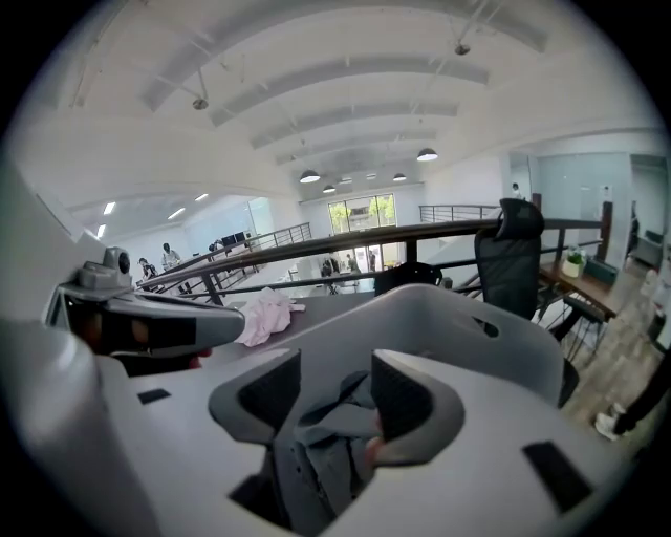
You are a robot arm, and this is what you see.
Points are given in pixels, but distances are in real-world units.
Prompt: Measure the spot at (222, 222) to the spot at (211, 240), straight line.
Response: 2.9 feet

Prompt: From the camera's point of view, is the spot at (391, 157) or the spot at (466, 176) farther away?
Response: the spot at (391, 157)

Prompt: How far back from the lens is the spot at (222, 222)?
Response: 16.2 feet

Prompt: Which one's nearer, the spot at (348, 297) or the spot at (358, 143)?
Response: the spot at (348, 297)

